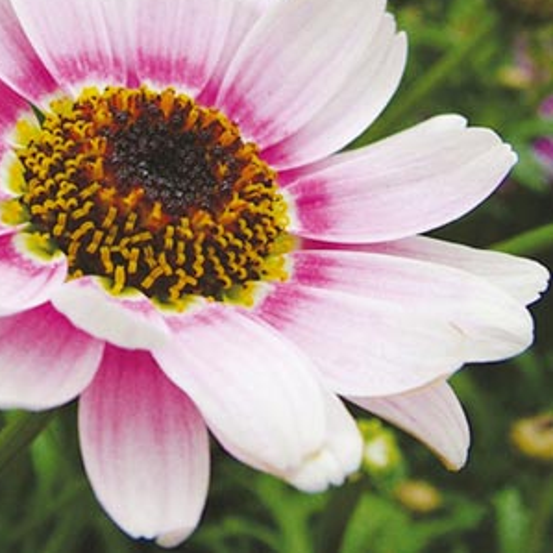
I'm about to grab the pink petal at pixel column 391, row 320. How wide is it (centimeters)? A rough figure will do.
1 cm

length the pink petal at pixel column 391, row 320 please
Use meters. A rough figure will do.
0.02 m

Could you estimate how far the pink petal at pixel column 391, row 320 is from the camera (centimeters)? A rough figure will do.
17 cm

